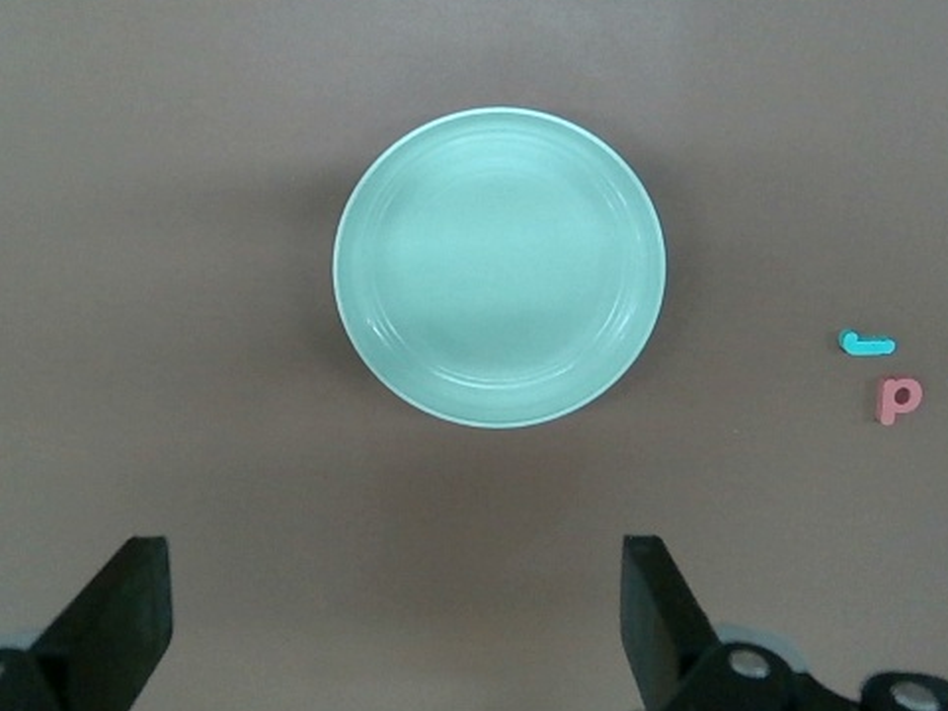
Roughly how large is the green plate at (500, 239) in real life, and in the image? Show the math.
True size ≈ 19.6 cm
Opposite edges: (334, 268), (664, 268)
Apparent size = 664 - 334 = 330 px
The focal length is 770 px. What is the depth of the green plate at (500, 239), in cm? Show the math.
Distance = focal length · true size / apparent size = 770 · 19.6 / 330 = 45.7 cm
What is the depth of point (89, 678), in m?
0.118
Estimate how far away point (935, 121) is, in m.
0.452
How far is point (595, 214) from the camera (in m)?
0.467
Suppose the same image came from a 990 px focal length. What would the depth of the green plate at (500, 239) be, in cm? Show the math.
Distance = focal length · true size / apparent size = 990 · 19.6 / 330 = 58.8 cm
